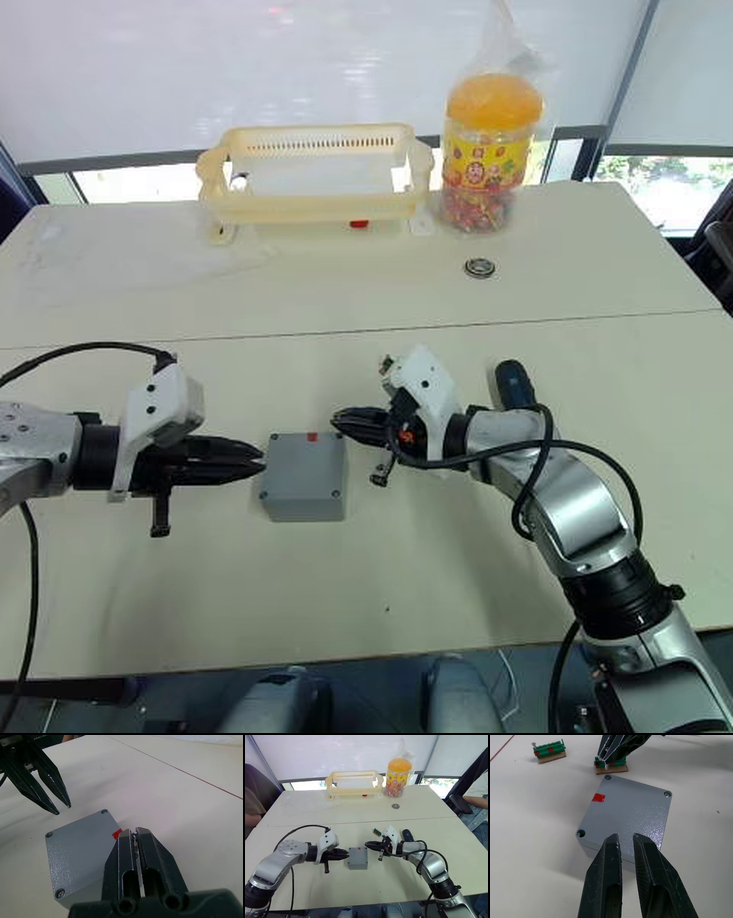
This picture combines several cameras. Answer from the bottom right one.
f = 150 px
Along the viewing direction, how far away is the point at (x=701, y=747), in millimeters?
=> 276 mm.
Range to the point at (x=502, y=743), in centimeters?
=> 26.4 cm.
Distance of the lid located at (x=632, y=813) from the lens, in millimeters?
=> 138 mm.
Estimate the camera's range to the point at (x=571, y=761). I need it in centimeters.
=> 25.0 cm.
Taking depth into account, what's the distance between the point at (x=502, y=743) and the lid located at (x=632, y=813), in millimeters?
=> 287 mm.
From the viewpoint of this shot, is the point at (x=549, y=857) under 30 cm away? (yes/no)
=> Yes.
